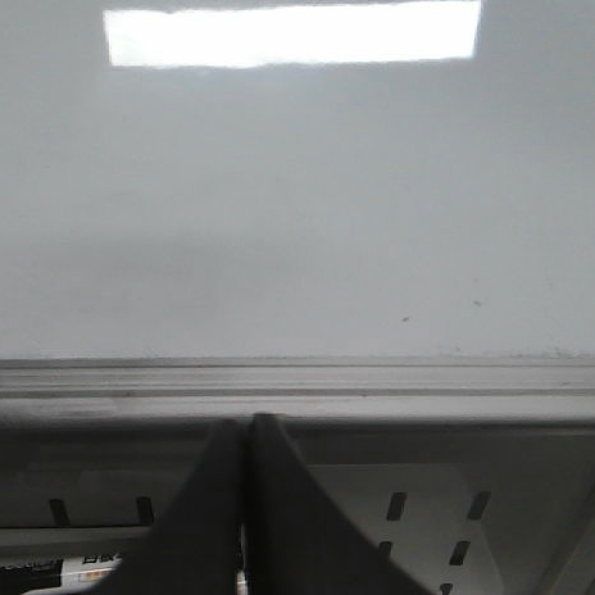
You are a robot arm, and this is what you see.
(1) How far forward along the gripper's pointing direction does the marker pen at pixel x=69, y=576 sit relative to the gripper's fingertips? In meters, please. Just the number.
Solution: 0.081
(2) What's the horizontal offset of the marker pen at pixel x=69, y=576 from the tool tip in this view? In meters, please. Just the number. Count left as positive.
Solution: +0.065
(3) Please tell me if, in the camera image, the end effector must shift up or down to be aimed at the marker pen at pixel x=69, y=576.
Solution: down
